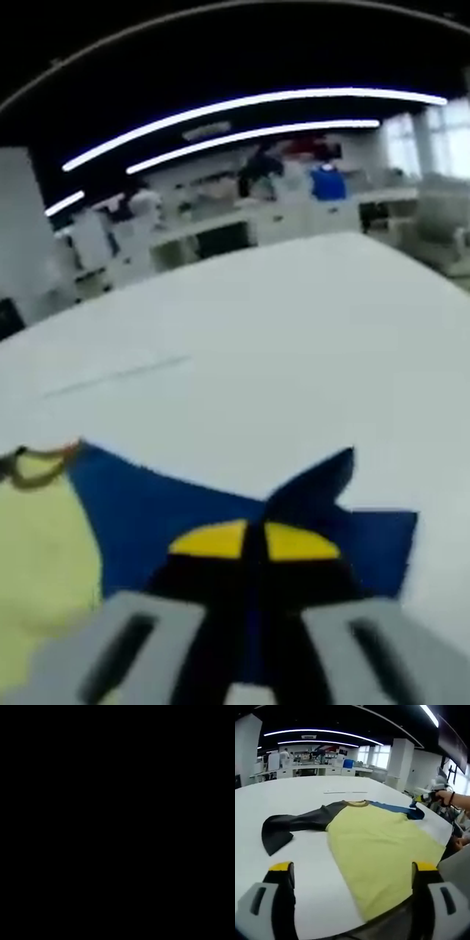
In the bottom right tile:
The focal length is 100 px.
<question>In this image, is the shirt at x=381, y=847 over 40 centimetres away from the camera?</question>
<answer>no</answer>
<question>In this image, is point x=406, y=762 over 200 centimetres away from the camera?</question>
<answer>yes</answer>
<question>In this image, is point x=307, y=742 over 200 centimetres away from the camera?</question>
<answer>yes</answer>
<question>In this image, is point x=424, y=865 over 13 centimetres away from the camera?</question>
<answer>no</answer>
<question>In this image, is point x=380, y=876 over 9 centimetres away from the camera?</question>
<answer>yes</answer>
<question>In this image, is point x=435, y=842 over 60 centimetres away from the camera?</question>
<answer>no</answer>
